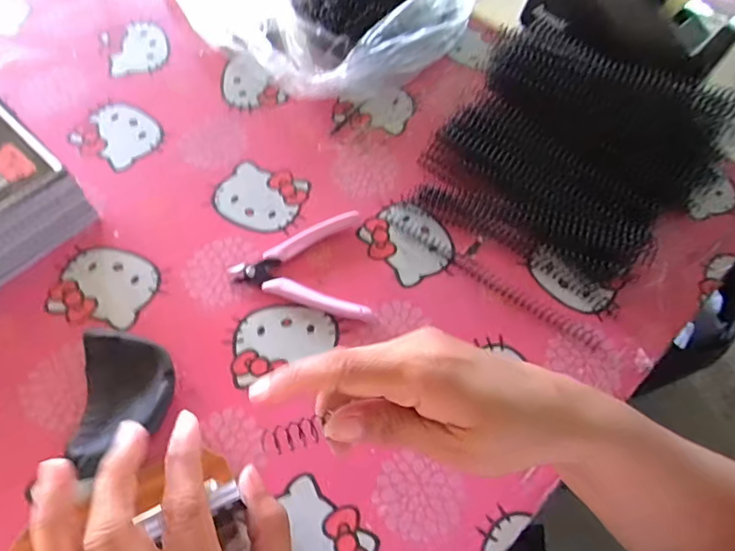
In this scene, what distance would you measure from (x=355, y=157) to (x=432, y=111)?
102 mm

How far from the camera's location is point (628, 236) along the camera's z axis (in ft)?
1.499

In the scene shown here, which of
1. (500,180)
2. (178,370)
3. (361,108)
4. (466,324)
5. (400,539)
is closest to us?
(400,539)

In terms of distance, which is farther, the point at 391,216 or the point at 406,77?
the point at 406,77

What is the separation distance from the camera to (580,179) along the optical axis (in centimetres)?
47.9

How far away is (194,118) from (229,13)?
0.145 metres

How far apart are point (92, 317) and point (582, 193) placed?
0.437m

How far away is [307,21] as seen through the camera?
0.537 meters

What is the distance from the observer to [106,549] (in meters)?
0.178

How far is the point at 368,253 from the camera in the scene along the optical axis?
17.87 inches

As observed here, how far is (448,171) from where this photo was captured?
1.614 feet

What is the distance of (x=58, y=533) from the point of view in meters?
0.182

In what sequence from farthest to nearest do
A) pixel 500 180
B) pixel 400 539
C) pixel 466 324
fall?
pixel 500 180, pixel 466 324, pixel 400 539

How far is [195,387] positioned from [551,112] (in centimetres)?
40.1

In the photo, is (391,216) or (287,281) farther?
(391,216)

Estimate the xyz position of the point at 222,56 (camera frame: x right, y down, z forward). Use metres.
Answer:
(-0.159, -0.239, 0.545)

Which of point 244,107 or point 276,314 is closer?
point 276,314

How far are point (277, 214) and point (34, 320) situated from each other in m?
0.218

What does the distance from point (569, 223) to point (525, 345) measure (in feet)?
0.396

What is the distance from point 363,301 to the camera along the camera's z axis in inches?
17.07

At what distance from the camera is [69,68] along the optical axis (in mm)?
517

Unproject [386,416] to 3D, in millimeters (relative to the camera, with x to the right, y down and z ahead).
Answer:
(8, 61, 221)

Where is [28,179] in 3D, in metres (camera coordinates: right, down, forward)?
(-0.269, -0.077, 0.385)
